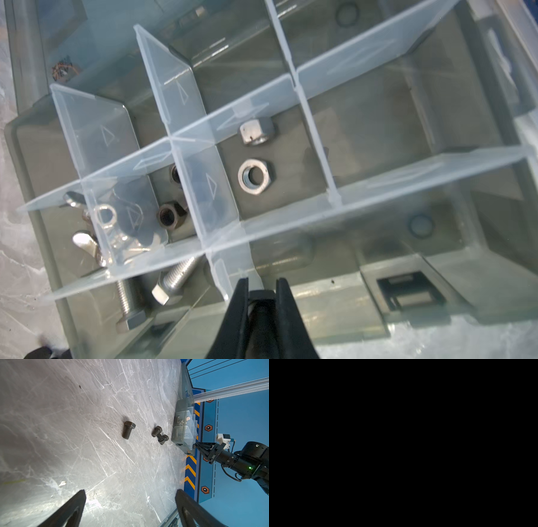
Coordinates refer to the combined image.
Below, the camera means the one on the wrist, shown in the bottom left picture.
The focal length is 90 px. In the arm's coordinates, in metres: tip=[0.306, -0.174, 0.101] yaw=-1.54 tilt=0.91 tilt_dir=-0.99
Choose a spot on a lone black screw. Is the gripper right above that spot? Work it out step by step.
Lone black screw: pixel (129, 430)
Where the gripper would land: (89, 473)
Gap right in the image ~ 0.076 m
Gap up in the image ~ 0.069 m
Image right, in the arm's axes = (cos(yaw), sin(yaw)) = (cos(-1.54), sin(-1.54)) = (0.031, -1.000)
Image up, in the arm's axes = (-sin(yaw), cos(yaw)) = (1.000, 0.031)
Move = gap right * image right + gap up * image up = 0.076 * (0.031, -1.000) + 0.069 * (1.000, 0.031) = (0.071, -0.074) m
Goal = tip + move = (0.306, -0.174) + (0.071, -0.074) = (0.377, -0.248) m
Length of the move = sqrt(0.071**2 + (-0.074)**2) = 0.103 m
Lined up (within 0.02 m)? 0.103 >= 0.02, so no
